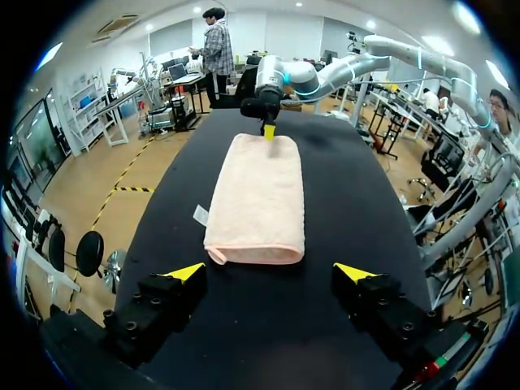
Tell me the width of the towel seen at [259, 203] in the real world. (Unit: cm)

17.5 cm

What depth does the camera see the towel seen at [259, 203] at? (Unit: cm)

31.4 cm

